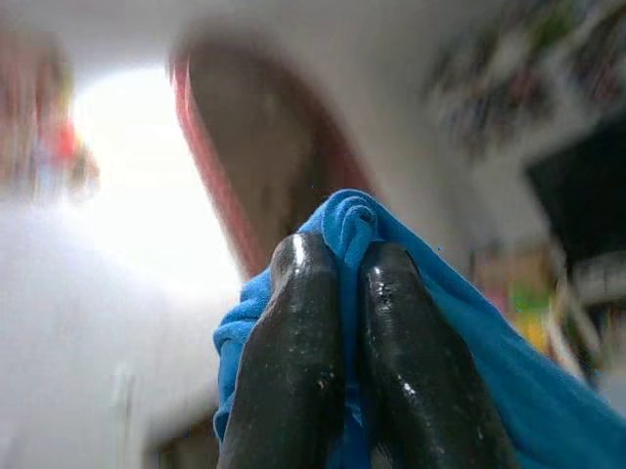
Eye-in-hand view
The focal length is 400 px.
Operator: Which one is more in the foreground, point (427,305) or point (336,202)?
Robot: Point (427,305)
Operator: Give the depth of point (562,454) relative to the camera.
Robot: 83 millimeters
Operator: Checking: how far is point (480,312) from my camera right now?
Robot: 101 millimeters
